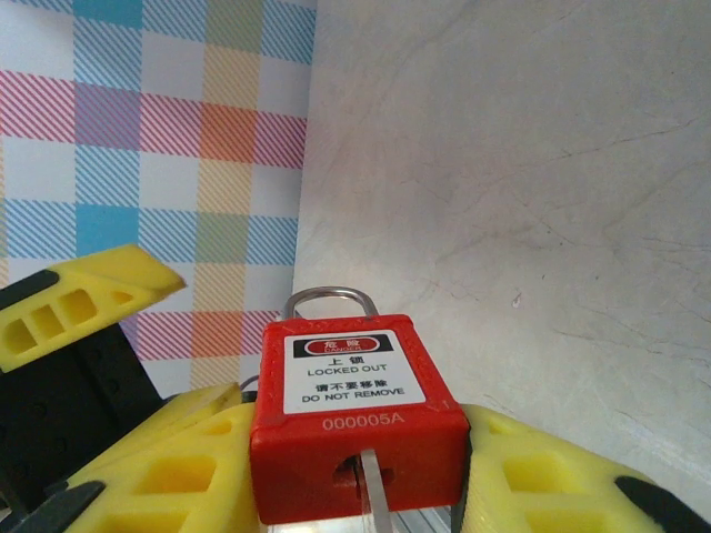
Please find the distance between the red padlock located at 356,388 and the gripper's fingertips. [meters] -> 0.014 m.
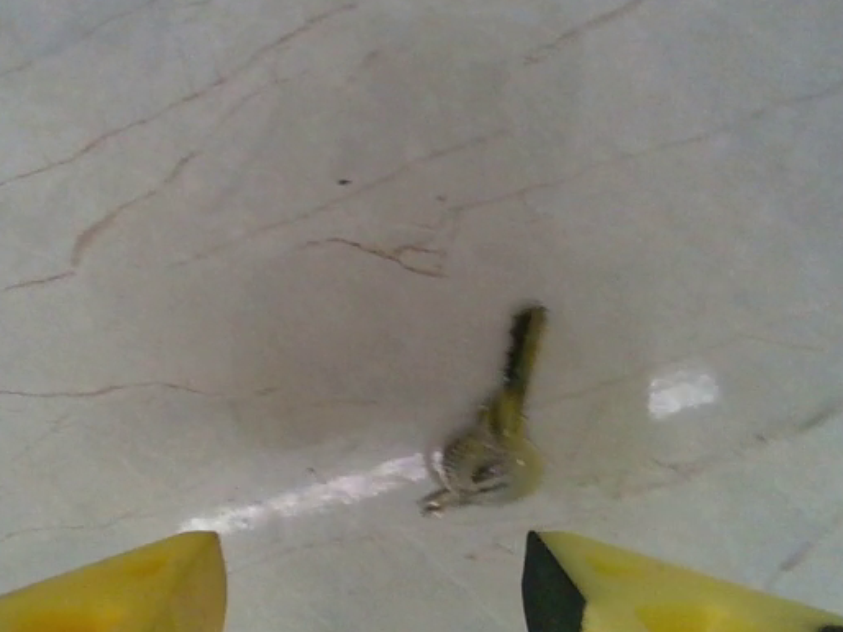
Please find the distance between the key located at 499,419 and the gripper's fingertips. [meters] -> 0.029 m.
